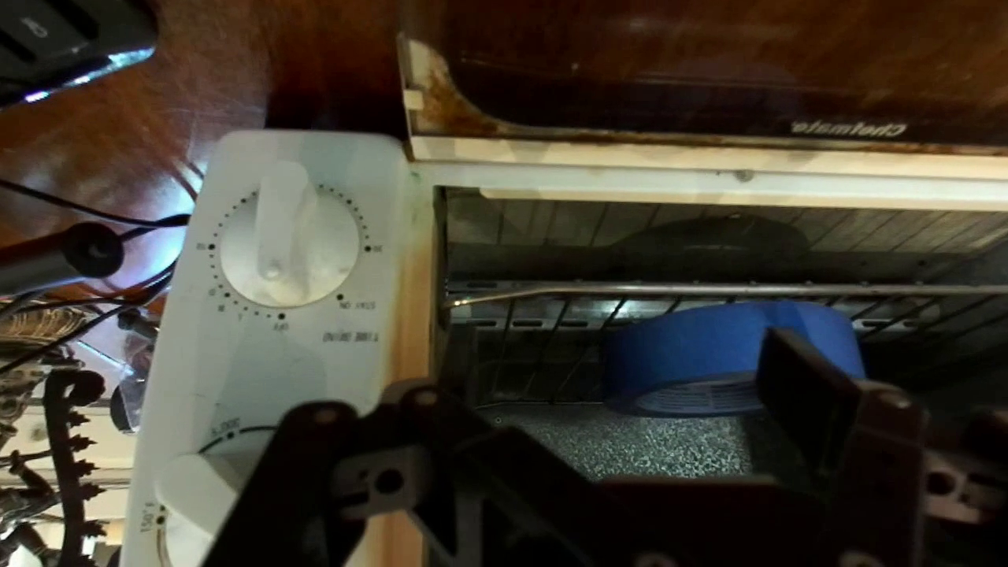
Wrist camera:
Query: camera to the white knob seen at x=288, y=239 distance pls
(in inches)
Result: about 6.1 in
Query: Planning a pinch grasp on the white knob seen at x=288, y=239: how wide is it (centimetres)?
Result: about 4.0 cm
